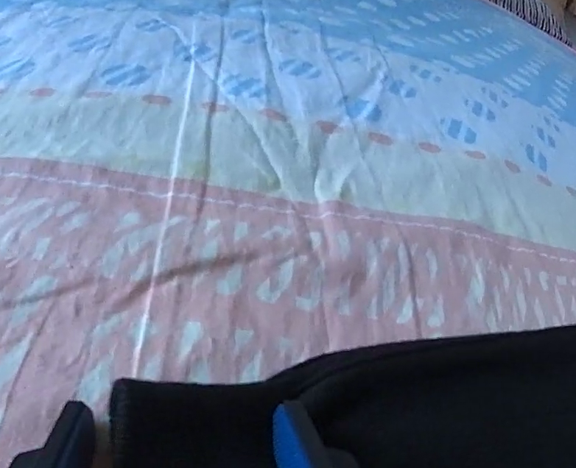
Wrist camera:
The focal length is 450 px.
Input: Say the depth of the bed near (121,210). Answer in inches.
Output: 6.6
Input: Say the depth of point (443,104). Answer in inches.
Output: 12.7
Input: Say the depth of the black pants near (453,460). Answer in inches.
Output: 4.7
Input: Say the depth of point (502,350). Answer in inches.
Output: 5.9
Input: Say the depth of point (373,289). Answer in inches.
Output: 6.8
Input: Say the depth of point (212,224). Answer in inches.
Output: 6.8
